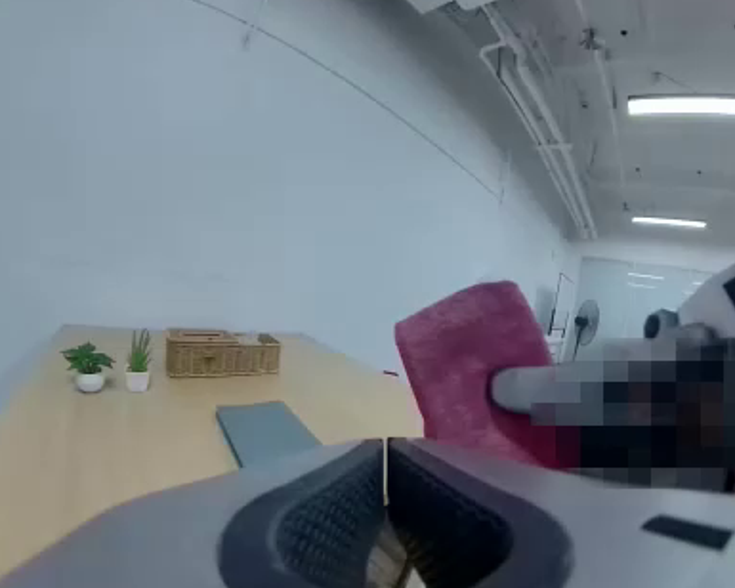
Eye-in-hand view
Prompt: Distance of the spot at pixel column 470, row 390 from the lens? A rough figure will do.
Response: 0.16 m.

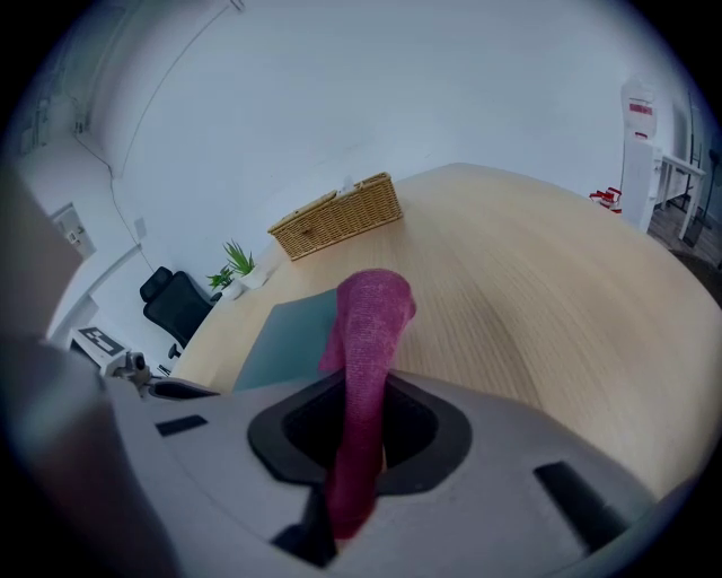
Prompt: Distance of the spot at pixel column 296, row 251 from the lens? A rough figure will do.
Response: 0.40 m.

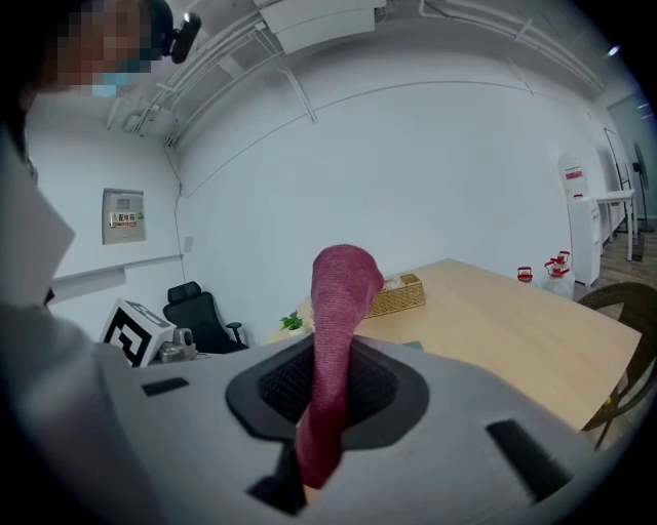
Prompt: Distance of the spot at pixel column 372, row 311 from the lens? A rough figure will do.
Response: 0.53 m.

